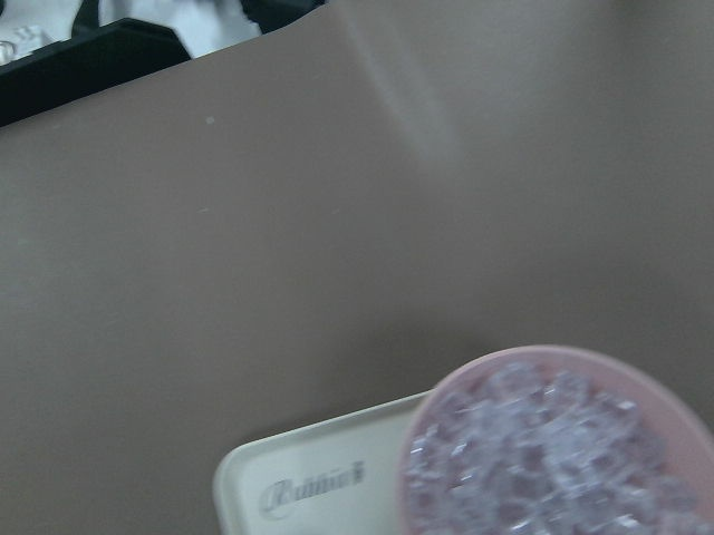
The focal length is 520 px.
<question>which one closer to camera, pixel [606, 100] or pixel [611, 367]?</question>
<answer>pixel [611, 367]</answer>
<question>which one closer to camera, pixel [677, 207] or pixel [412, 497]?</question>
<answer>pixel [412, 497]</answer>
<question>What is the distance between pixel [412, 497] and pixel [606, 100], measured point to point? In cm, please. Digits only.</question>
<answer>38.5</answer>
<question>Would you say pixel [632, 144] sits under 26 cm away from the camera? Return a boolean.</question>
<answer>false</answer>
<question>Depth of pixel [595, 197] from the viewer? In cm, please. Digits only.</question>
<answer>45.3</answer>
